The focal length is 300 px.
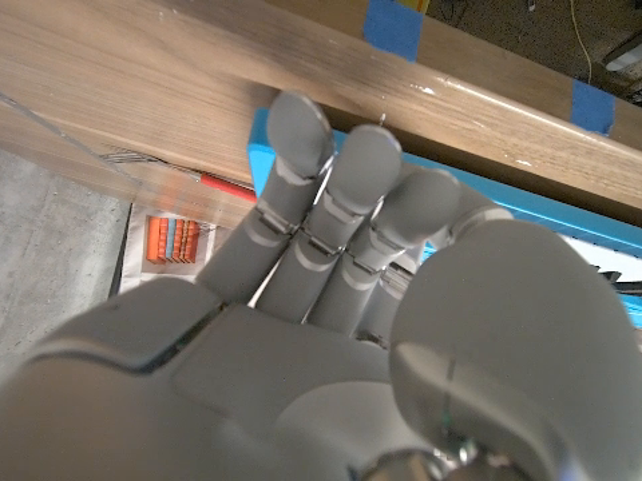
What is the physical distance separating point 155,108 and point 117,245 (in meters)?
0.777

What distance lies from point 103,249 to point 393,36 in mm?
951

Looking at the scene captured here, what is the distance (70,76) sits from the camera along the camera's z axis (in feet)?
0.732

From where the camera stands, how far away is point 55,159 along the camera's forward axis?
528 mm

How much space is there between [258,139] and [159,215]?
80.8cm

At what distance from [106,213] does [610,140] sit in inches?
38.70

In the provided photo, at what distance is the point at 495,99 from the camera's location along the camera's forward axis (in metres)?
0.123

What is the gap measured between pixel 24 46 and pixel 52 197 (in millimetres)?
594

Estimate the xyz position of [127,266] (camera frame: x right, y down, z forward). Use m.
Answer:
(-0.499, 0.065, 0.847)

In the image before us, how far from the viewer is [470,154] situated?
16.5cm

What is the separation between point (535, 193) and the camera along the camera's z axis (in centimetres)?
18.1

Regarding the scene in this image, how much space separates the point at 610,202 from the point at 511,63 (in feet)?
0.390

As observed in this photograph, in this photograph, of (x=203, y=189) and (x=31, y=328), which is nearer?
(x=203, y=189)

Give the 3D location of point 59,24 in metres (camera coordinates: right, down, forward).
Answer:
(-0.129, -0.100, 0.170)

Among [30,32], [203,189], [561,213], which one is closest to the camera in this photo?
[561,213]

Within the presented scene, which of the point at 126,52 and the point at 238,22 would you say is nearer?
the point at 238,22

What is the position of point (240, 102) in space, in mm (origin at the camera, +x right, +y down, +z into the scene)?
(-47, -77, 190)

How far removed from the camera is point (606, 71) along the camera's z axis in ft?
2.826

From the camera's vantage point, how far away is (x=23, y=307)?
66.6cm

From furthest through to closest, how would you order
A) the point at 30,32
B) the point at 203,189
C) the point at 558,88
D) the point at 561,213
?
the point at 203,189 → the point at 30,32 → the point at 561,213 → the point at 558,88

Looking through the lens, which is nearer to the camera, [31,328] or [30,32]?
[30,32]

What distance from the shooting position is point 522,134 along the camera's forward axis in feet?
0.449

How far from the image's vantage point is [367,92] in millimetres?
145
